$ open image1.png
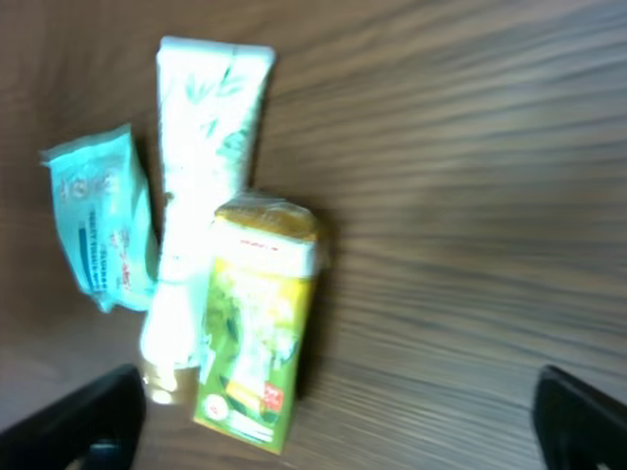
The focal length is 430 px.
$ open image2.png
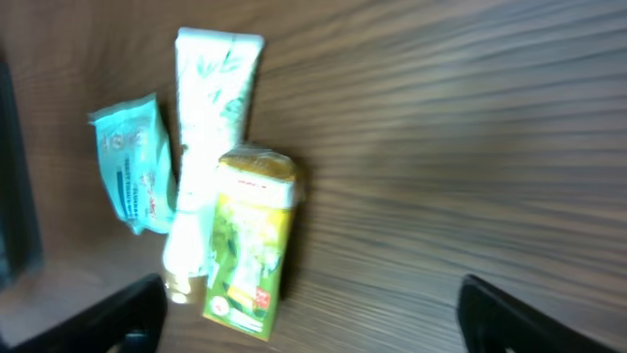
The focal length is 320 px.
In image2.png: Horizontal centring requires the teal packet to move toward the right.
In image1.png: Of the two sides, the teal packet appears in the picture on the left.
